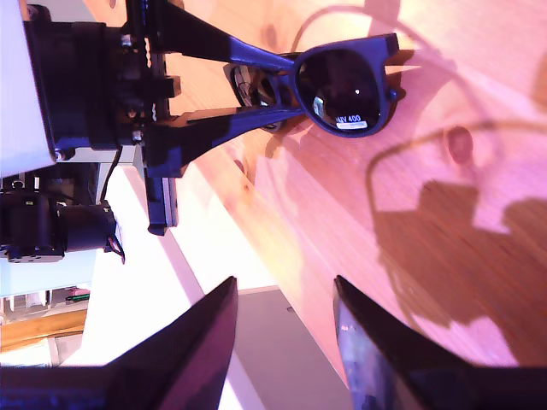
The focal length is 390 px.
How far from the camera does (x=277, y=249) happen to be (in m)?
0.277

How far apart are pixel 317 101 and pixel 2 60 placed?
136 millimetres

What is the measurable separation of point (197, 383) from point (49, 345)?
3.081 m

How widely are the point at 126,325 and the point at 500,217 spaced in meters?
0.533

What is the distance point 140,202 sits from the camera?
48.5 centimetres

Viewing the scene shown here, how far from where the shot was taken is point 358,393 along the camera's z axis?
0.104 m

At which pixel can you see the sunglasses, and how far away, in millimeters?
(346, 90), 191 millimeters

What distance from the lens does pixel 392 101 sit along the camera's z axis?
0.619ft

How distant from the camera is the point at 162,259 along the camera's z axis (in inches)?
17.13

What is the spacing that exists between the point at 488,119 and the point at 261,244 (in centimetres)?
17.9

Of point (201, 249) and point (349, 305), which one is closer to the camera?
point (349, 305)

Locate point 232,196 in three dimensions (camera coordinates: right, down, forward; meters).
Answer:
(-0.040, -0.009, 0.323)

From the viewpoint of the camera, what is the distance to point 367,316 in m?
0.100

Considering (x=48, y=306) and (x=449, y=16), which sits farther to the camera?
(x=48, y=306)

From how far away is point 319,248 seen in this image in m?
0.243

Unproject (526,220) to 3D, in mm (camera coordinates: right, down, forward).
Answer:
(96, 5, 150)

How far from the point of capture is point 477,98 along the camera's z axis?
0.533 ft

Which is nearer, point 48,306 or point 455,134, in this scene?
point 455,134
